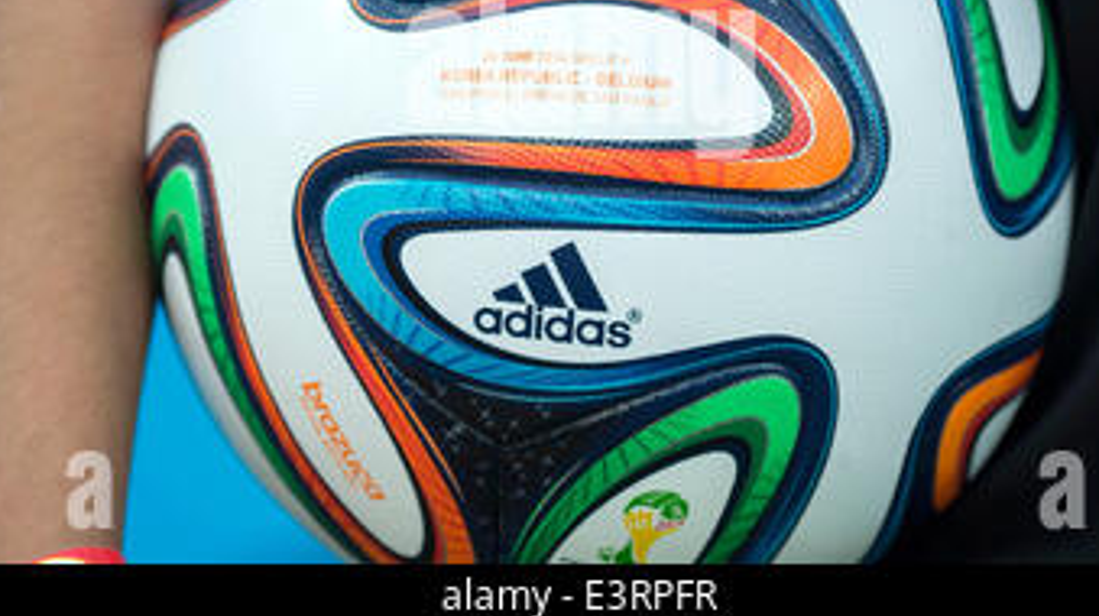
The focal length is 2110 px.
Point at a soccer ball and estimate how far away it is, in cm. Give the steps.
Position in the image: (611, 157)
Edges: (150, 163), (1071, 150)
Size in the image = sqrt((1071 - 150)^2 + (163 - 150)^2) = 921 px
Physical size ≈ 21.8 cm
Distance from the camera = focal length * physical size / size in the image = 2110 * 21.8 / 921 = 49.9 cm
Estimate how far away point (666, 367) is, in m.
0.490
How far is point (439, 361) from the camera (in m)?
0.492
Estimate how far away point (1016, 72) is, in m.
0.524
